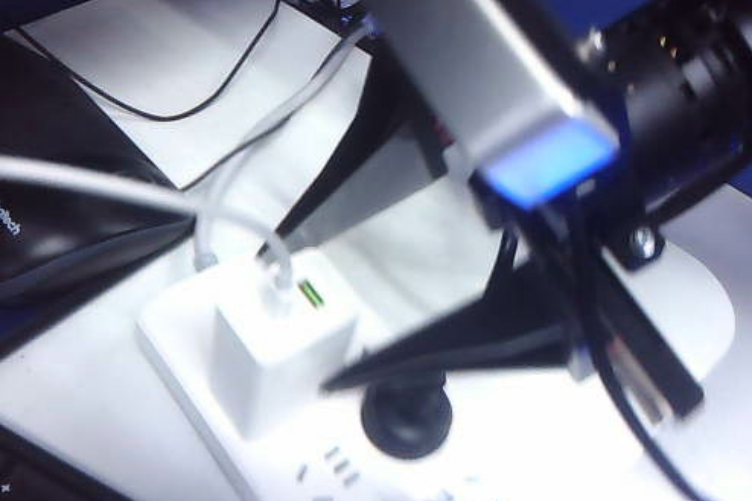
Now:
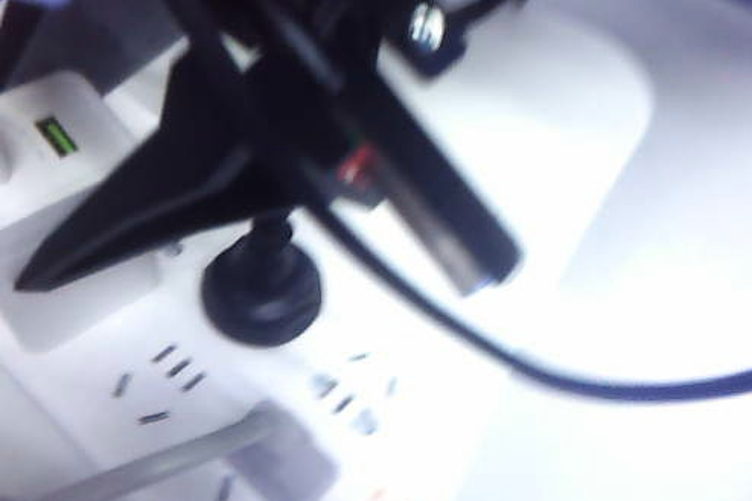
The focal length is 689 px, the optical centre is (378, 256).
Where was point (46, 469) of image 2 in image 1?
out of view
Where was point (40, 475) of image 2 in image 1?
out of view
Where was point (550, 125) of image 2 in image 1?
hidden
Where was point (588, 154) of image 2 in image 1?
hidden
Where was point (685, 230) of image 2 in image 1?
out of view
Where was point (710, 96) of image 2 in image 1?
out of view
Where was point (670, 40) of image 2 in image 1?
out of view
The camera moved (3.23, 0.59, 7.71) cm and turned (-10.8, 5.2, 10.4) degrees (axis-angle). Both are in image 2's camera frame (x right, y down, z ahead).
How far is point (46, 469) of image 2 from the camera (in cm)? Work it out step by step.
Match in image 1: out of view, so can't triangulate
Depth ≈ 20.6 cm
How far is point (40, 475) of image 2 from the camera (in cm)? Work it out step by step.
Match in image 1: out of view, so can't triangulate
Depth ≈ 20.5 cm
